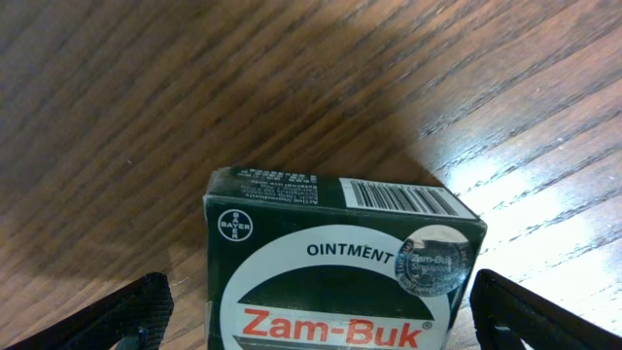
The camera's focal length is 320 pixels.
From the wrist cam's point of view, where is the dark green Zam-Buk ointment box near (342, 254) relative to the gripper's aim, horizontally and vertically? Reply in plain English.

Depth aside, aligning with the dark green Zam-Buk ointment box needs a move of 0.007 meters right and 0.026 meters up.

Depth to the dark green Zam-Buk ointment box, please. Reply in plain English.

Seen from the camera, the dark green Zam-Buk ointment box lies at a depth of 0.070 meters.

